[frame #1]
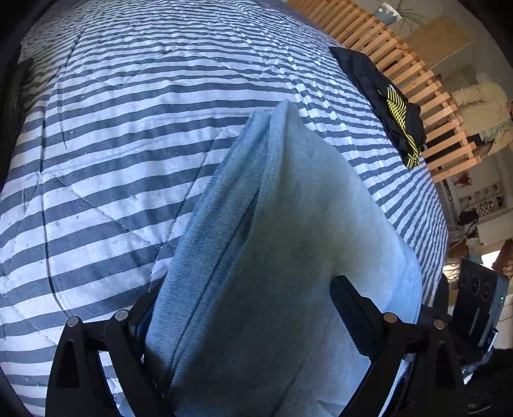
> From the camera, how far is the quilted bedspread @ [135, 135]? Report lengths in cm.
~11.0cm
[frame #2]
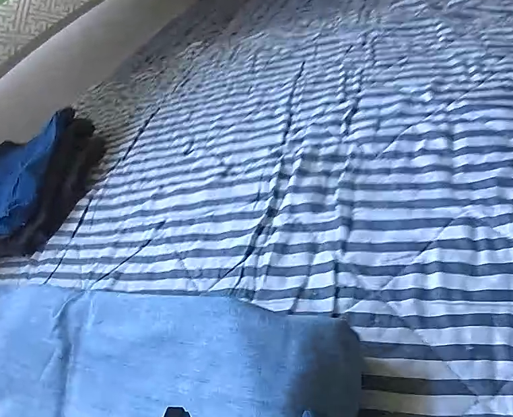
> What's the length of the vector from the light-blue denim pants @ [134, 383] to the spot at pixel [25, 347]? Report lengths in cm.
~14.1cm
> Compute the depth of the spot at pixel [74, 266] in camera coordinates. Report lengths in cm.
~43.2cm
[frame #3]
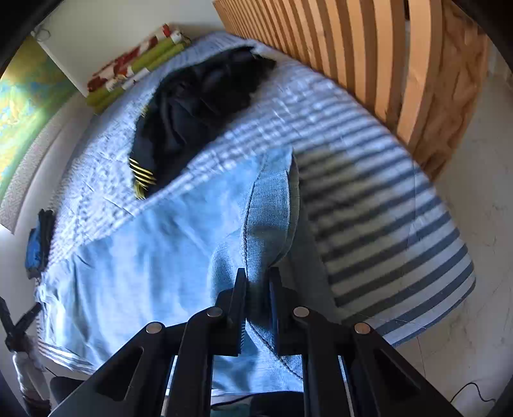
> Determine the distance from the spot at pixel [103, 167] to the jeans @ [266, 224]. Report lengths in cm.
~55.6cm
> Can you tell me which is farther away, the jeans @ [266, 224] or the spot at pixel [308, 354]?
The jeans @ [266, 224]
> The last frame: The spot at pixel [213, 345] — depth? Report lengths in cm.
~6.5cm
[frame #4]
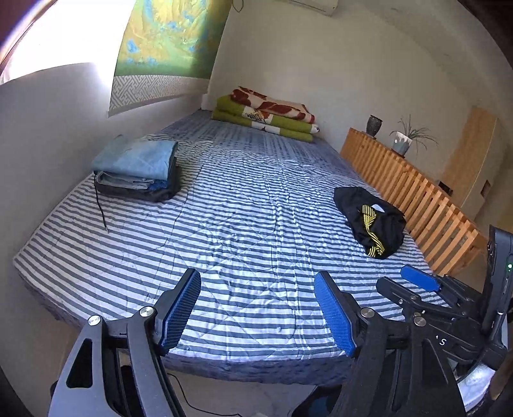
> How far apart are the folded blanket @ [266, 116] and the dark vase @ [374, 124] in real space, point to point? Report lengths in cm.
~86.3cm
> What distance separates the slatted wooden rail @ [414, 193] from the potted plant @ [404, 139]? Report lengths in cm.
~44.0cm
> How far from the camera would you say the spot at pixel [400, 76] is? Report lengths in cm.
~127.6cm
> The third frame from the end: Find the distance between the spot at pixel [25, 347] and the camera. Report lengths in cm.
~30.7cm
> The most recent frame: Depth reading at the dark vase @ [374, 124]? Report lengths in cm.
~123.8cm
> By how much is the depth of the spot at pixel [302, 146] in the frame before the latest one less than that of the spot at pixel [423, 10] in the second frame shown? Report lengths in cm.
36.3cm
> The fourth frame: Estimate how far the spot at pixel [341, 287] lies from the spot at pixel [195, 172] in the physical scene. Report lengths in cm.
~58.8cm
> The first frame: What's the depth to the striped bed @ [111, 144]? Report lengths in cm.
~10.1cm
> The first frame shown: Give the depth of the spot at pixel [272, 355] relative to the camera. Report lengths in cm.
~8.6cm
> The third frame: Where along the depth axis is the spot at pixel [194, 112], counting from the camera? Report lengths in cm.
~24.0cm
